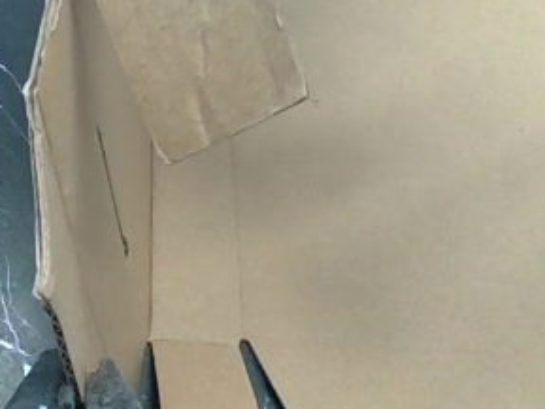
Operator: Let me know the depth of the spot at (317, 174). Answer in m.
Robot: Approximately 0.292 m
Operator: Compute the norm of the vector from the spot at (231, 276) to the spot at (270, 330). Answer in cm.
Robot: Approximately 2.2 cm
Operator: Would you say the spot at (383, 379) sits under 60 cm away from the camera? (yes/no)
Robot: Yes
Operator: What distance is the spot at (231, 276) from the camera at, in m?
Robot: Approximately 0.257 m
